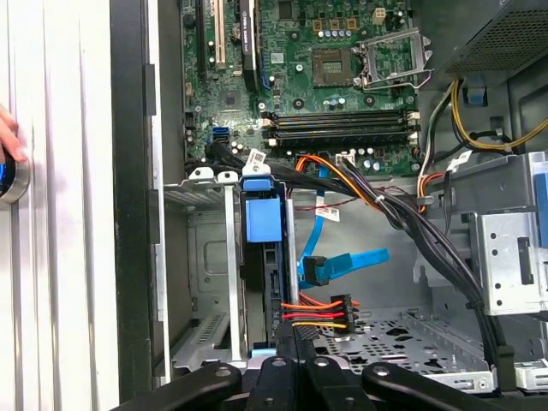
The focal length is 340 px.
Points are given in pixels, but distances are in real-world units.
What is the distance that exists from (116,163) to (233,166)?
0.12 meters

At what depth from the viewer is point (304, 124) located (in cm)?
34.7

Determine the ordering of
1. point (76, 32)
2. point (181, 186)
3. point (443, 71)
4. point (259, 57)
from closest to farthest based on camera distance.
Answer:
point (181, 186)
point (259, 57)
point (443, 71)
point (76, 32)

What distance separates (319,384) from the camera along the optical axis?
0.10 m

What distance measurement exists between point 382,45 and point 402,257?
22.8 cm

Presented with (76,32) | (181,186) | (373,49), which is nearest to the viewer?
(181,186)

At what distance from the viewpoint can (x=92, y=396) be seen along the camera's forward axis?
0.36 meters

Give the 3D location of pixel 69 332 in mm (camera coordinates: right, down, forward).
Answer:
(-218, 133, 362)

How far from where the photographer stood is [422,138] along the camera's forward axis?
361 millimetres

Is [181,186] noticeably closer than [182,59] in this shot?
Yes

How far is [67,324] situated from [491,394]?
0.39m

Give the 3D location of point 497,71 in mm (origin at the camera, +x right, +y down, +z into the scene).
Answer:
(222, -136, 331)

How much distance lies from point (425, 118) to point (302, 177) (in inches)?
6.89

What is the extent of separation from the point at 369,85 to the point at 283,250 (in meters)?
0.23

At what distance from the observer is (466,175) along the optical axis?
0.896 feet

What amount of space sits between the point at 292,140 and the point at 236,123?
0.07 m

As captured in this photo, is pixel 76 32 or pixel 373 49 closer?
pixel 373 49

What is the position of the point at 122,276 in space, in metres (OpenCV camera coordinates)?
(-0.083, 0.037, 0.189)

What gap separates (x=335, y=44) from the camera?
0.36m

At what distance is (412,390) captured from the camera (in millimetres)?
101

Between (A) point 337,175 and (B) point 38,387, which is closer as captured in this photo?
(A) point 337,175

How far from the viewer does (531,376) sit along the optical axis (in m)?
0.20

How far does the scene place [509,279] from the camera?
202 mm
